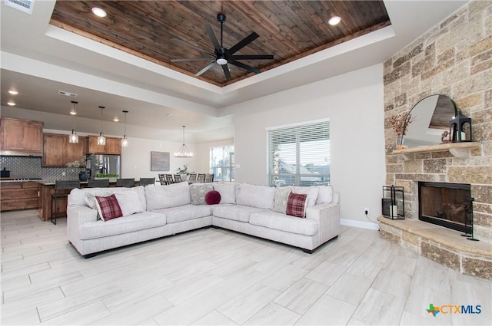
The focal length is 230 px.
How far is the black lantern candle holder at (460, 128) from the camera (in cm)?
288.7
